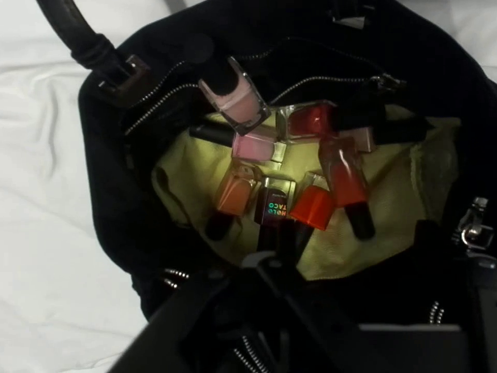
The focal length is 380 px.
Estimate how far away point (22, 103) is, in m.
0.347
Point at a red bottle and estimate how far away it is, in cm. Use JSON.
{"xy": [339, 158], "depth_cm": 28.9}
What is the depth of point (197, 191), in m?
0.339
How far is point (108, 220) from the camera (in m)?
0.209
